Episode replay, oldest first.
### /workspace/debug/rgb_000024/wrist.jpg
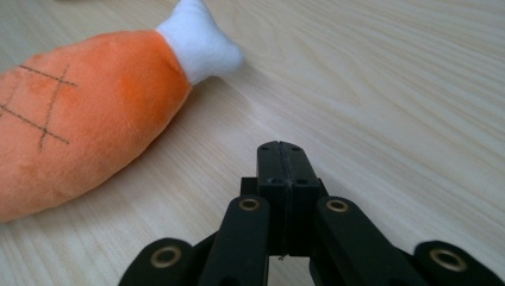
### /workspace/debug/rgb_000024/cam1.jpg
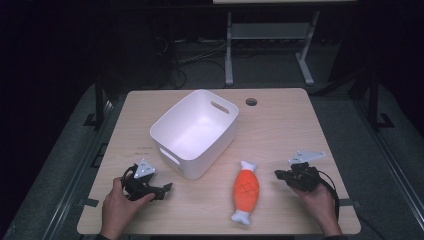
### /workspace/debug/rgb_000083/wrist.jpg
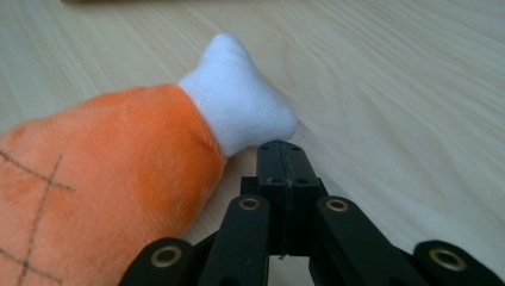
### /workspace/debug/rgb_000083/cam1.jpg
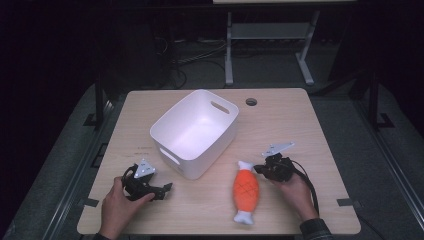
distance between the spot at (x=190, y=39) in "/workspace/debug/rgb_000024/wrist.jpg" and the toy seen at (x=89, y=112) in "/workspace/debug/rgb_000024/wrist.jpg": 6 centimeters
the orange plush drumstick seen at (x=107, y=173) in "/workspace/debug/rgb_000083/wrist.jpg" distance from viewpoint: 8 centimeters
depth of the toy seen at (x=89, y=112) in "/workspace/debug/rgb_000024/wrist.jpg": 11 centimeters
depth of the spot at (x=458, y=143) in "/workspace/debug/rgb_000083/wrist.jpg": 13 centimeters
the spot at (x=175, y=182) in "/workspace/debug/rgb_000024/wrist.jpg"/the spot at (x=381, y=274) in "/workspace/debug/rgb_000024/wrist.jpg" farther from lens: the spot at (x=175, y=182) in "/workspace/debug/rgb_000024/wrist.jpg"
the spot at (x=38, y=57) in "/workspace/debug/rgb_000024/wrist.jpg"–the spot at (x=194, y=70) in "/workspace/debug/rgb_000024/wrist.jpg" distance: 7 centimeters
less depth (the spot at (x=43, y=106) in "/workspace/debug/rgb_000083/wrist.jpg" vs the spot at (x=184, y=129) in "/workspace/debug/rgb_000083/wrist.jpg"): the spot at (x=184, y=129) in "/workspace/debug/rgb_000083/wrist.jpg"
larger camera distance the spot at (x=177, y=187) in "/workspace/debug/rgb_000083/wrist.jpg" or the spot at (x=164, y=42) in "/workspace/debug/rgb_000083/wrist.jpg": the spot at (x=164, y=42) in "/workspace/debug/rgb_000083/wrist.jpg"
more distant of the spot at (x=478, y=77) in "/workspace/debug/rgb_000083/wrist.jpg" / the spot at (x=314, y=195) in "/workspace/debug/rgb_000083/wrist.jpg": the spot at (x=478, y=77) in "/workspace/debug/rgb_000083/wrist.jpg"
